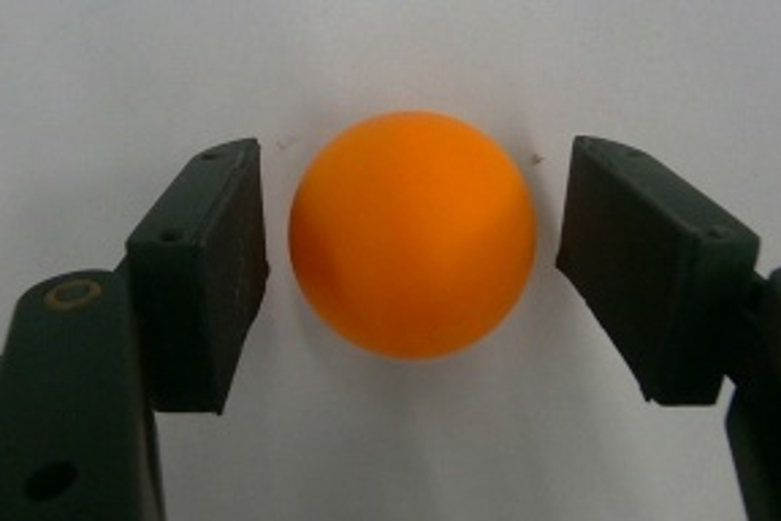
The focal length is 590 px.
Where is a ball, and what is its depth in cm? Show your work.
Pixel: (413, 234)
Edge pixels: (288, 236), (535, 236)
Apparent size = 535 − 288 = 247 px
Real size ≈ 3.7 cm
Depth = focal length × real size / apparent size = 590 × 3.7 / 247 = 8.8 cm
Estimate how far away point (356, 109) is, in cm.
11.9
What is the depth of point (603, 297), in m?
0.088
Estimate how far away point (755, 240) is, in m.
0.068
